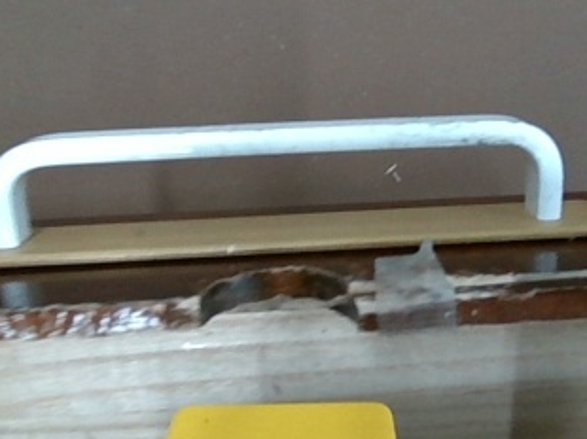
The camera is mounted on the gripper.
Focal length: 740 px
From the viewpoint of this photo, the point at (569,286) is 179 millimeters away.
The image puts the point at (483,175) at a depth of 364 millimeters.
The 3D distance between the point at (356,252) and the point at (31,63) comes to 212 millimeters.
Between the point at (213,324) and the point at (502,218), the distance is 101 millimeters.
